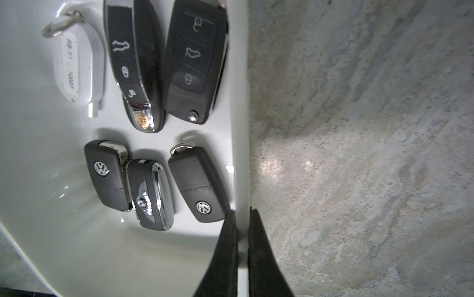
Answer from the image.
If a printer prints this photo starting from its top edge, which of the black button key near <186, 78> or the black plastic car key near <145, 174> gets printed first?
Answer: The black button key.
If you moved each item into the custom-cut foam slot meant for the other, which would drop in easily, the black plastic car key near <145, 174> or the black button key near <186, 78>?
Answer: The black button key.
In a left-right mirrored copy of this photo, which side shows the black flip key near <106, 154>, left or right?
Answer: Right.
Tearing strips off a print of this image starting at its bottom, which of the black button key near <186, 78> or the black flip key near <106, 154> is torn away first?
Answer: The black flip key.
If the black button key near <186, 78> were shoved sideways into the black flip key near <106, 154>, which side of the black button key near <186, 78> would take the hit, right or left, as the camera sees it?
Answer: Left.
Hooking the black plastic car key near <145, 174> and towing it leftward across the picture would take it which way, toward the centre or away from the centre?
Answer: Away from the centre.
